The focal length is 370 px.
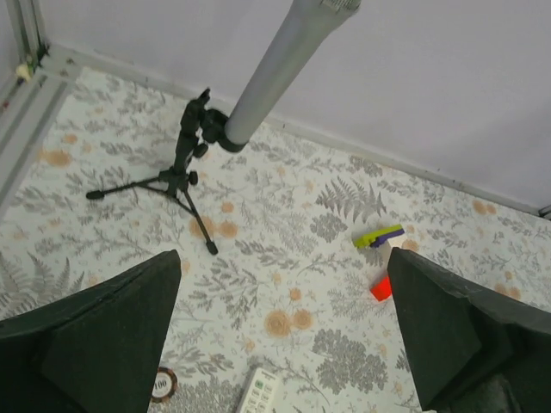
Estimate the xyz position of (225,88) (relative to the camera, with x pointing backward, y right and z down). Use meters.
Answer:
(-0.688, -0.092, -0.218)

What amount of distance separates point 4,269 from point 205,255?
0.24 metres

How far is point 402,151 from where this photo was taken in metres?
0.79

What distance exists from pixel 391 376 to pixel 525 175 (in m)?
0.59

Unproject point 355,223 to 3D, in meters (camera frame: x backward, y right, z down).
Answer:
(-0.674, 0.146, 0.031)

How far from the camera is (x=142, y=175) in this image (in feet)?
1.87

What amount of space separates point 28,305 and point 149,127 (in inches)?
12.29

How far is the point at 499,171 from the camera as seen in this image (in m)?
0.82

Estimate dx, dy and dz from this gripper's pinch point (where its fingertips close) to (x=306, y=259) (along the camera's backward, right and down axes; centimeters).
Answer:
(-45.3, 4.8, 6.6)

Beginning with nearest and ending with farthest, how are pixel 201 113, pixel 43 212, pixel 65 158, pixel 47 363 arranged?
1. pixel 47 363
2. pixel 201 113
3. pixel 43 212
4. pixel 65 158

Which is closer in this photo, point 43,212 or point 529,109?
point 43,212

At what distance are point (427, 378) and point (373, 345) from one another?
1.650 ft

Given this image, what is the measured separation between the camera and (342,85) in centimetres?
65.7

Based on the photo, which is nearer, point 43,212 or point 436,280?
point 436,280

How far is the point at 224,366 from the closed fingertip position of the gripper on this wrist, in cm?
38.7

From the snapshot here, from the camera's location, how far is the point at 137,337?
0.356ft

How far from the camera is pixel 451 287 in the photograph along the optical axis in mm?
101

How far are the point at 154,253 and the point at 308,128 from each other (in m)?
0.39

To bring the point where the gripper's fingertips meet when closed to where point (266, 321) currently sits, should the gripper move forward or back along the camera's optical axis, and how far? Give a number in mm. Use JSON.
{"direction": "forward", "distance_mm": 380}

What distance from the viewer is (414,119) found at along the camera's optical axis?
70.8 centimetres

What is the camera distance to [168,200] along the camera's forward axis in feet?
1.85

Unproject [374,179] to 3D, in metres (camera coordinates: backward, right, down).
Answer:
(-0.750, 0.204, -0.055)

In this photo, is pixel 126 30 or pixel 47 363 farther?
pixel 126 30

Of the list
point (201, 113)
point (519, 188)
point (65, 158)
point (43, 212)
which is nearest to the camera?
point (201, 113)

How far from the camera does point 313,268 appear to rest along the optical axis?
1.961 ft

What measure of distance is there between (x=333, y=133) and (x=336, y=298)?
0.34m

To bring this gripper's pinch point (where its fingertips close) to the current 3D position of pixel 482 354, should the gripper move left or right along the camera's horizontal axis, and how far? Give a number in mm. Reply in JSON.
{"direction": "right", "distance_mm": 41}
